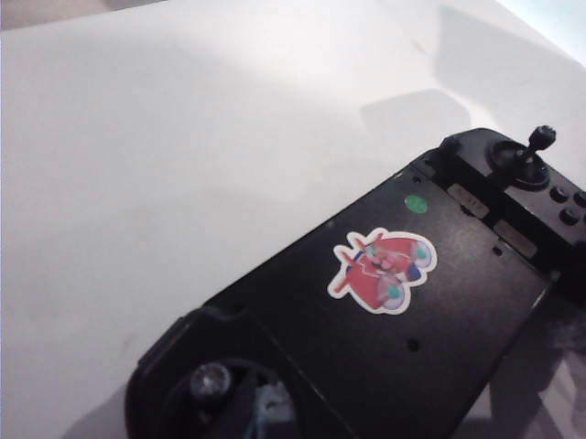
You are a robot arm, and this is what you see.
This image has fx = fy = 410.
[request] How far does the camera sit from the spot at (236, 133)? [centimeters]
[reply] Estimated at 21.4cm.
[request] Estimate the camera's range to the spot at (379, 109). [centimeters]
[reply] Approximately 25.9cm.
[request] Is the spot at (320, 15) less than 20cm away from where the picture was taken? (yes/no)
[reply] no
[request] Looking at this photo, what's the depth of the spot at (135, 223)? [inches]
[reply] Its depth is about 6.7in.
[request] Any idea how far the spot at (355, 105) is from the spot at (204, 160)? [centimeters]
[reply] 10.6cm or so.
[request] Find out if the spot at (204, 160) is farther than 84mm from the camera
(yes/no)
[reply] yes
